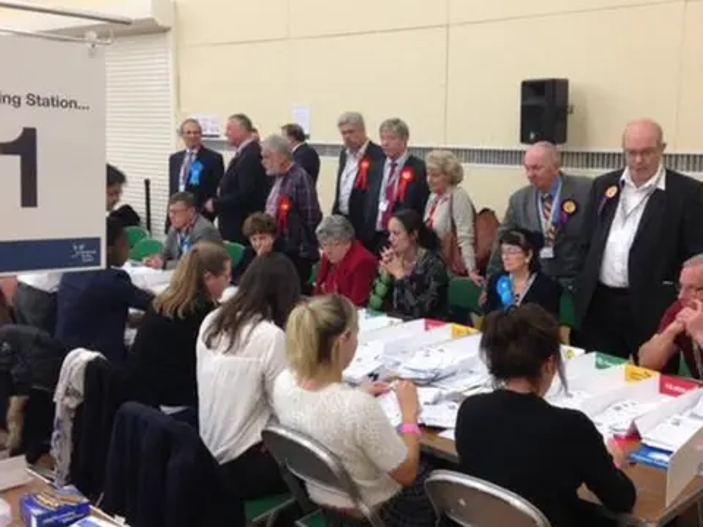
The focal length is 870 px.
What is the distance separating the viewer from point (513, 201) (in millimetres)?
4716

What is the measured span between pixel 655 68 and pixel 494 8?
138 cm

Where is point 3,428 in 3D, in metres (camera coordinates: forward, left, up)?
(3.44, 1.36, -0.65)

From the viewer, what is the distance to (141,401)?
3168mm

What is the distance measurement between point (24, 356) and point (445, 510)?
1836 millimetres

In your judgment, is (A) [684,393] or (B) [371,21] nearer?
(A) [684,393]

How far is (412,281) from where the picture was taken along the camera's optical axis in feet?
14.2

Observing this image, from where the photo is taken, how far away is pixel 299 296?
323 cm

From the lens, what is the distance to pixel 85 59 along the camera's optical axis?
173 centimetres

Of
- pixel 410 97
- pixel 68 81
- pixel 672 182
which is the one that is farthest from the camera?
pixel 410 97

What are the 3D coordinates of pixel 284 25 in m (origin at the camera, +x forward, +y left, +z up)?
(7.89, 0.60, 2.15)

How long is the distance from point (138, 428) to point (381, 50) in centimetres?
518

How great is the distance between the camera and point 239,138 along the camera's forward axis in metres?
6.68

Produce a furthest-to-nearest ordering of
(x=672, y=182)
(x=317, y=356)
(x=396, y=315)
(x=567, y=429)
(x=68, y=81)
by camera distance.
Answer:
(x=396, y=315) → (x=672, y=182) → (x=317, y=356) → (x=567, y=429) → (x=68, y=81)

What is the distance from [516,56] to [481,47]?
332 millimetres

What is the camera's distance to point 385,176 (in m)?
5.61

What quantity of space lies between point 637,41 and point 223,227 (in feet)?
10.3

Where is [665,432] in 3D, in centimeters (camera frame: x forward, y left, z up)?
(251, -91, -49)

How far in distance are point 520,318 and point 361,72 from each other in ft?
17.2

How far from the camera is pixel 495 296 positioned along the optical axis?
4077 millimetres

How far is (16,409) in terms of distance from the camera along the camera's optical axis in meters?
3.33

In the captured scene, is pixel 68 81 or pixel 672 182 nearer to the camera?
pixel 68 81

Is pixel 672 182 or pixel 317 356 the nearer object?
pixel 317 356
